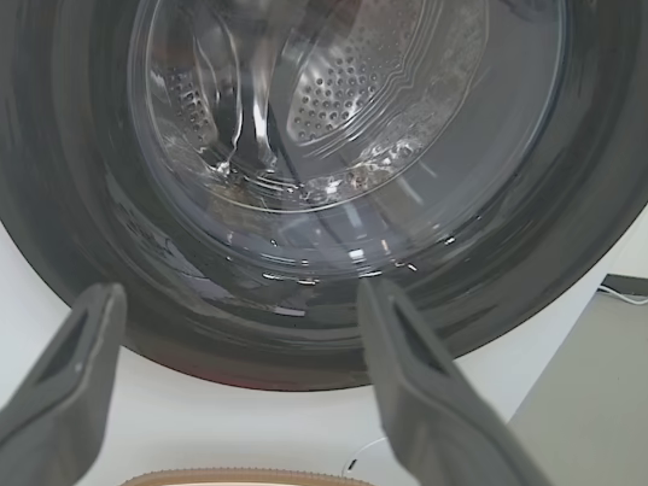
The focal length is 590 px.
[request] I'm trying to tell which is farther from the camera, pixel column 136, row 28 or pixel column 564, row 183.
[reply] pixel column 564, row 183
[request] Measure pixel column 564, row 183 to pixel column 641, row 306, straight line. I need it in mm.
[reply] 809
[request] Tell me how far into the scene pixel column 217, row 433 sits, measured from the camera. I need it in mm.
[reply] 529
[request] So how far is pixel column 321, row 70 from pixel column 217, row 433 in mm?
[reply] 331
